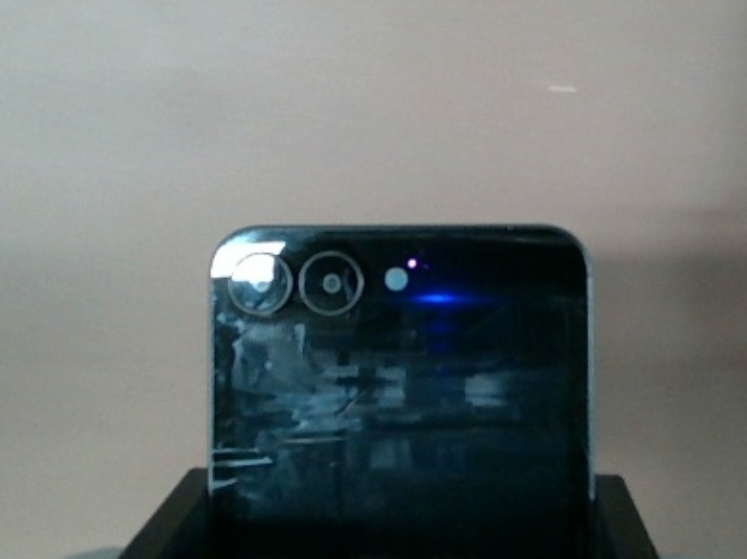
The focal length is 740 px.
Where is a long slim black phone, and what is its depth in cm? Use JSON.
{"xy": [403, 450], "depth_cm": 14.1}
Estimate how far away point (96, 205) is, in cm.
36.0
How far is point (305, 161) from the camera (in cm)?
36.7
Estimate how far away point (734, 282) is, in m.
0.396
